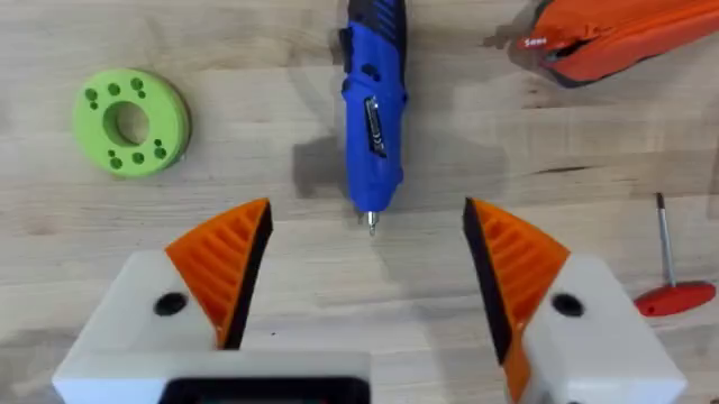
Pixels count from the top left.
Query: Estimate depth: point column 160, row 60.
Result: around 347 millimetres
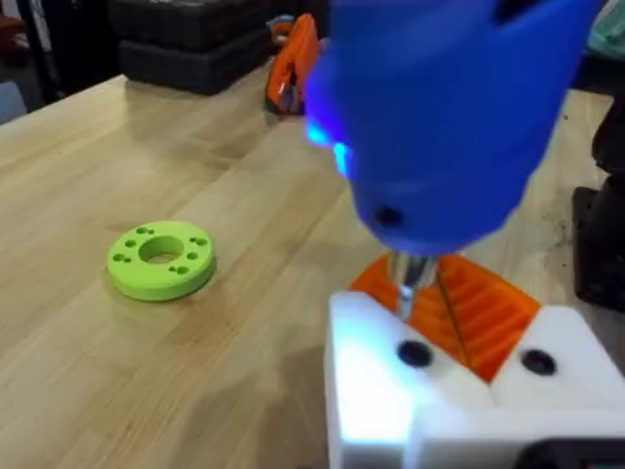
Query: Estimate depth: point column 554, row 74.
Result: around 94 millimetres
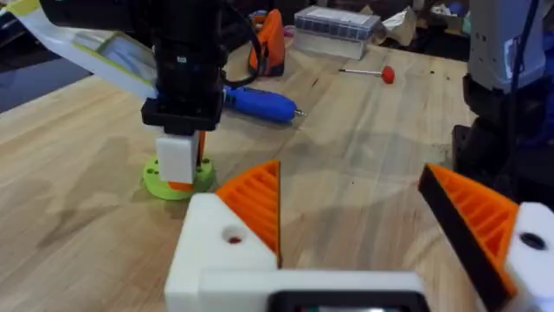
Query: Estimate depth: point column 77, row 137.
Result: around 479 millimetres
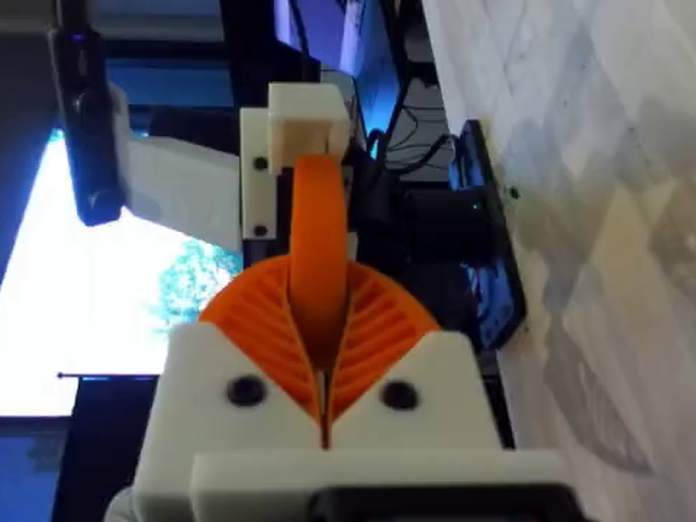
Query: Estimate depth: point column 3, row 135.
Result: around 2826 millimetres
